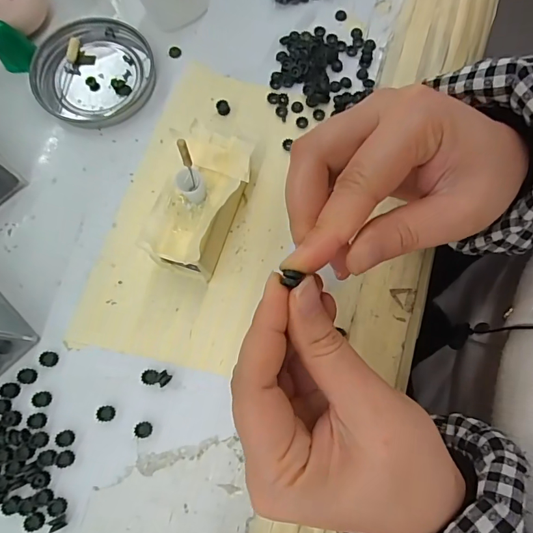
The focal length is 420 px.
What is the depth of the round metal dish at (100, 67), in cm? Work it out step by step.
Edges: (28, 74), (156, 74)
Physical size ≈ 8.7 cm
Apparent size = 156 − 28 = 128 px
Distance = focal length × physical size ÷ apparent size = 420 × 8.7 ÷ 128 = 28.5 cm
